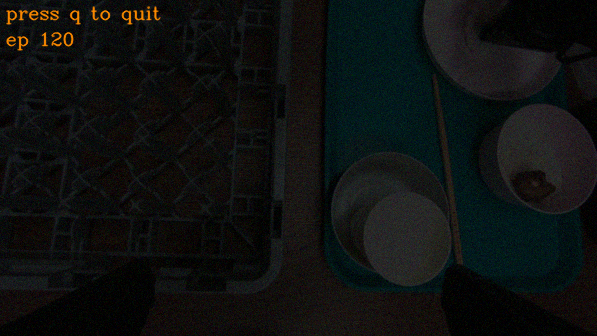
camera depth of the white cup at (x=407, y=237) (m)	0.252
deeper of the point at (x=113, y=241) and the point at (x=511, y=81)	point at (x=511, y=81)
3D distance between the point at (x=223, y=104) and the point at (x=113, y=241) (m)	0.181
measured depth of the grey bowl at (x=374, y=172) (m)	0.331
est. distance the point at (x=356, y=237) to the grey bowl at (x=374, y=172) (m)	0.082
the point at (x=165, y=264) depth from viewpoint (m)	0.280
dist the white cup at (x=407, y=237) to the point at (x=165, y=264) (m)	0.218
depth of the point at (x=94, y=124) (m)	0.303
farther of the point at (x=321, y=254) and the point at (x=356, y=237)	point at (x=321, y=254)
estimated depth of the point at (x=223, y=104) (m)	0.293
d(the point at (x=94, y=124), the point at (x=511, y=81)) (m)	0.481
